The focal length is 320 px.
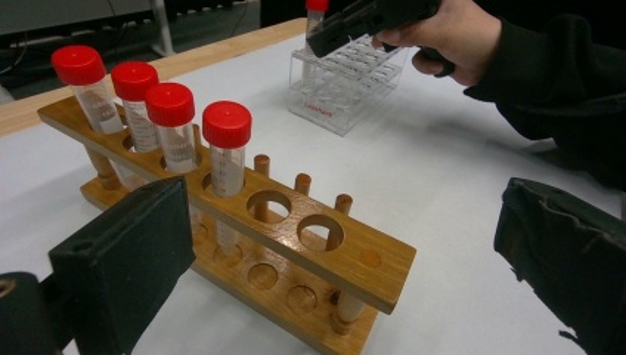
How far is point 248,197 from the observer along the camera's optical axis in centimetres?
16.8

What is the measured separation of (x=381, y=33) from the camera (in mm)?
302

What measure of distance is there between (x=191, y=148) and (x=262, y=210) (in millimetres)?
86

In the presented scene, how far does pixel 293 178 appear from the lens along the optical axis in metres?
0.307

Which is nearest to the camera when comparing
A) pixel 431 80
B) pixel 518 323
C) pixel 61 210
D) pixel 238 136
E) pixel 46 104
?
pixel 238 136

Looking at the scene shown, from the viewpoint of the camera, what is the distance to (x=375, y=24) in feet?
0.946

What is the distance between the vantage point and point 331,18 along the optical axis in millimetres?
324

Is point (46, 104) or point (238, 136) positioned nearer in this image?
point (238, 136)

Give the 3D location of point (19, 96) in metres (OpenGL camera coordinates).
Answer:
(-1.232, 0.342, -1.339)

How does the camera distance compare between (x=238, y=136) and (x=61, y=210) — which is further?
(x=61, y=210)

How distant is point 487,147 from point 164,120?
0.360 meters

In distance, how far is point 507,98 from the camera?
0.317m

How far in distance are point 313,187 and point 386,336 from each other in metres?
0.141

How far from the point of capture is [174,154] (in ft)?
0.536

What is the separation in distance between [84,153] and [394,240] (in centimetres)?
29.5

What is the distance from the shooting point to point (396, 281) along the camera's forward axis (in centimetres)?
14.2

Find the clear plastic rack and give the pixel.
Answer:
[347, 82]

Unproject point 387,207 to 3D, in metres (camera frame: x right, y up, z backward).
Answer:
(0.067, -0.027, -0.291)
